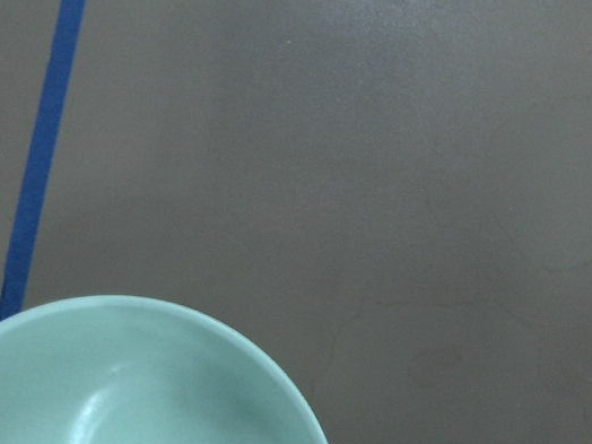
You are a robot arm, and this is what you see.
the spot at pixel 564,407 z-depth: 20 cm.
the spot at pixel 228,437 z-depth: 19 cm.
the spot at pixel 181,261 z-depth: 21 cm.
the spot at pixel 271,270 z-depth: 20 cm.
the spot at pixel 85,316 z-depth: 17 cm.
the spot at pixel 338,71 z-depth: 21 cm.
